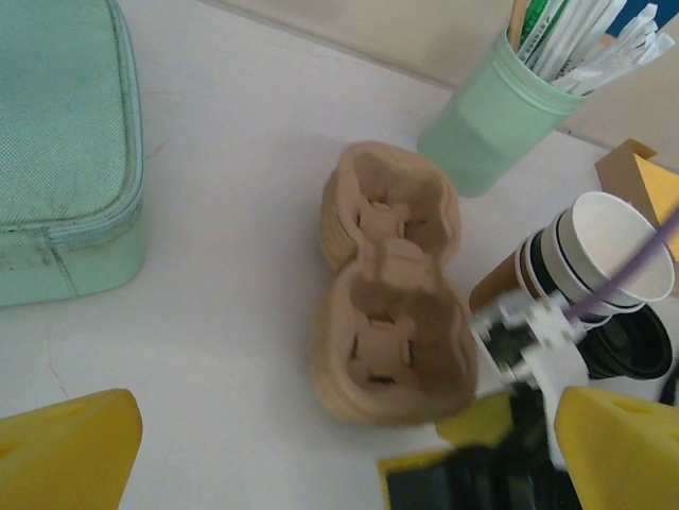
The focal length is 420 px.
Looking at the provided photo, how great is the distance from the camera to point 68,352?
27.2 cm

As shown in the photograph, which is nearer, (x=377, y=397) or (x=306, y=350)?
(x=377, y=397)

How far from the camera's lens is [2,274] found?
9.19 inches

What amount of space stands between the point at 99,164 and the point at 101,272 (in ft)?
0.234

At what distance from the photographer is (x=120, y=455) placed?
8.7 cm

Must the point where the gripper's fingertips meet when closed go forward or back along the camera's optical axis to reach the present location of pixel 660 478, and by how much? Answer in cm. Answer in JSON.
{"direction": "back", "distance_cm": 2.9}

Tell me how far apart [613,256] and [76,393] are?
0.377 meters

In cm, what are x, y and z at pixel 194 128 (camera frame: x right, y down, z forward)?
(-13.7, -11.9, 39.3)

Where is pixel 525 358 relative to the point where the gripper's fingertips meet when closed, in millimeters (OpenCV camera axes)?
(86, 14, 101)

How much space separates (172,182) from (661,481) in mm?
365

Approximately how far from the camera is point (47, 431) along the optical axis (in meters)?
0.071

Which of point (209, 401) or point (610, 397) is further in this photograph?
point (209, 401)

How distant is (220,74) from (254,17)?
0.432 ft

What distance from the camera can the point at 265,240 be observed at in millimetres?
364

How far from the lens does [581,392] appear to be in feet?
0.280

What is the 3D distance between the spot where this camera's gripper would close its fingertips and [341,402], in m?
0.166

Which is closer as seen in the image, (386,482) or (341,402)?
(386,482)

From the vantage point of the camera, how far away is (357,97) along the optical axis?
0.500 metres

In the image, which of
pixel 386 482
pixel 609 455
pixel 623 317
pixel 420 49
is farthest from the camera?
pixel 420 49

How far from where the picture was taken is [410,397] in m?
0.254

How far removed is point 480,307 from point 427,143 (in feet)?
0.655

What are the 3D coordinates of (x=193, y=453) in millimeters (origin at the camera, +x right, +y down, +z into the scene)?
(-96, 130, 271)

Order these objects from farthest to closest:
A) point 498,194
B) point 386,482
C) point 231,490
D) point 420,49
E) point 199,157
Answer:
point 420,49
point 498,194
point 199,157
point 231,490
point 386,482

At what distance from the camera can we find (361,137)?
0.470 meters

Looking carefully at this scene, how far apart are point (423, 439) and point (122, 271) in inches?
10.23

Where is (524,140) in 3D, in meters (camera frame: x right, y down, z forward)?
(0.182, -0.112, 0.408)

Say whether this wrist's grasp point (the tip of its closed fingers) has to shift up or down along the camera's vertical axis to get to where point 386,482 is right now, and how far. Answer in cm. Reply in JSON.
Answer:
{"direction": "down", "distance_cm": 8.2}
